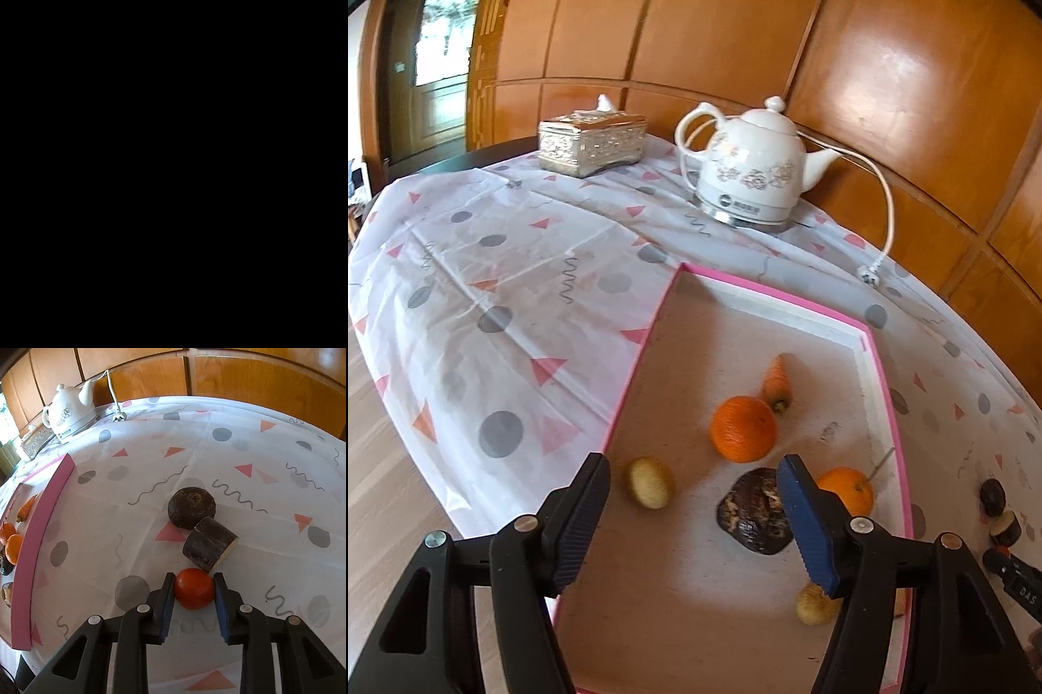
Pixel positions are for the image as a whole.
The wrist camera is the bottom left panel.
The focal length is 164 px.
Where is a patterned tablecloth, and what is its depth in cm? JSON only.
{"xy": [250, 436], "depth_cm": 21.5}
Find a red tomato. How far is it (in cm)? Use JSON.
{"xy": [194, 591], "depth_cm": 10.0}
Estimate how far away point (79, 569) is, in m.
0.128
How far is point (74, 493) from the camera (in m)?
0.179
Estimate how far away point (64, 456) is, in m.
0.183
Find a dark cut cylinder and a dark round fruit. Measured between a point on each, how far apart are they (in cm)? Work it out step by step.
Dark cut cylinder: at (209, 547), depth: about 10.7 cm
Dark round fruit: at (191, 508), depth: about 13.6 cm
Gap across the image: about 3.3 cm
Depth gap = 13.6 - 10.7 = 2.9 cm
Total distance = sqrt(gap across the image^2 + depth gap^2) = sqrt(3.3^2 + 2.9^2) = 4.4 cm
